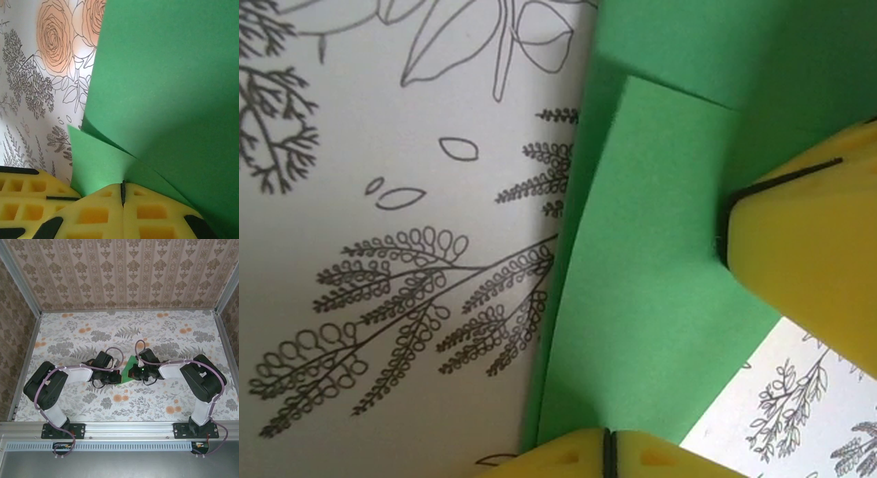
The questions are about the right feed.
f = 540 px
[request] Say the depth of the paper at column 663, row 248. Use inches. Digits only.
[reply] 4
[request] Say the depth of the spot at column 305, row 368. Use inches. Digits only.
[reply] 3
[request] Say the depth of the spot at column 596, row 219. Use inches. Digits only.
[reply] 3
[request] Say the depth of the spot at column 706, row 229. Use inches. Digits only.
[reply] 4
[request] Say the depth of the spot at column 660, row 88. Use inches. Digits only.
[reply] 3
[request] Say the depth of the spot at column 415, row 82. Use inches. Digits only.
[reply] 3
